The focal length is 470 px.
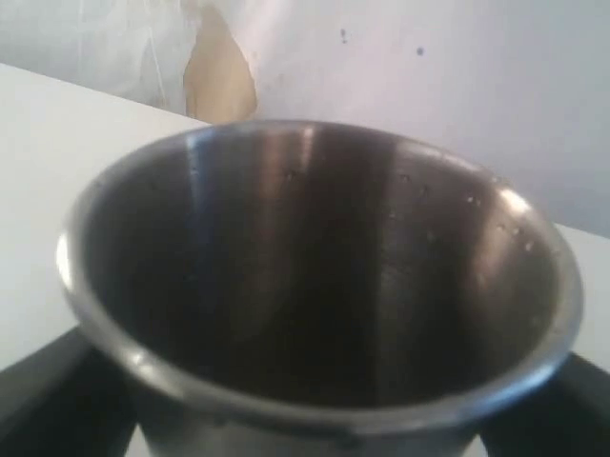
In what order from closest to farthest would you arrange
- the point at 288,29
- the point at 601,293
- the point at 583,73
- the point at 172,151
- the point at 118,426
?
the point at 118,426
the point at 172,151
the point at 601,293
the point at 583,73
the point at 288,29

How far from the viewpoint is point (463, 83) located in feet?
1.11

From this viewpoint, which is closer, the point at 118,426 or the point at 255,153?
the point at 118,426

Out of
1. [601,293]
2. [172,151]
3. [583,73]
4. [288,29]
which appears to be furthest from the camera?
[288,29]

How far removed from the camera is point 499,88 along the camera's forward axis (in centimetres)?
32.6

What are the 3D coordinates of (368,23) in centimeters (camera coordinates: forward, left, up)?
(36.0, -4.9, 14.1)

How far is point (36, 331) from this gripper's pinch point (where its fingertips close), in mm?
169

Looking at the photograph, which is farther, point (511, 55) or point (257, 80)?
point (257, 80)

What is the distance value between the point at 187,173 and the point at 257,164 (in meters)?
0.02

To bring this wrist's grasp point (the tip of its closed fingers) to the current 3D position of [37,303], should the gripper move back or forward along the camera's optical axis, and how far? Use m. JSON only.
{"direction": "forward", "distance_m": 0.124}

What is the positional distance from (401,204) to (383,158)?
1.2cm

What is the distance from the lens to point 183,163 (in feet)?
0.33

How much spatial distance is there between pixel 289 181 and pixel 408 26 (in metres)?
0.27

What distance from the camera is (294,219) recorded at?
119 mm

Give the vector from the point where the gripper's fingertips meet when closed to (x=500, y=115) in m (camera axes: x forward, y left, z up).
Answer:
(0.213, -0.137, 0.099)

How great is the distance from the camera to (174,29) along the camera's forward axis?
0.49m

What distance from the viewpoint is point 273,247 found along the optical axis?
12.1 centimetres

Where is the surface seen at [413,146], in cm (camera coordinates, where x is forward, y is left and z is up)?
(10.6, -2.5, 1.4)

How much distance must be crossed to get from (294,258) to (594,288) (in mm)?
187

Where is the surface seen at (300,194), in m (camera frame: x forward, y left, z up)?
(0.116, 0.001, 0.003)

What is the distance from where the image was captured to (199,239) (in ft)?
0.36

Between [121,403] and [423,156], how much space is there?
0.07 meters

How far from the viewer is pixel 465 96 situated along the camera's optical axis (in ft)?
1.11

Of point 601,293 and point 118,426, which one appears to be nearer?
point 118,426

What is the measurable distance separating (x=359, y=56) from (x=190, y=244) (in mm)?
303

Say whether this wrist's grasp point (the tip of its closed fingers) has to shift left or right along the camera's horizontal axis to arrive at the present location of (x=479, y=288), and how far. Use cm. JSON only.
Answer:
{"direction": "right", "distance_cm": 3.5}

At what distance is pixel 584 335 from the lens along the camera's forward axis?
0.21m
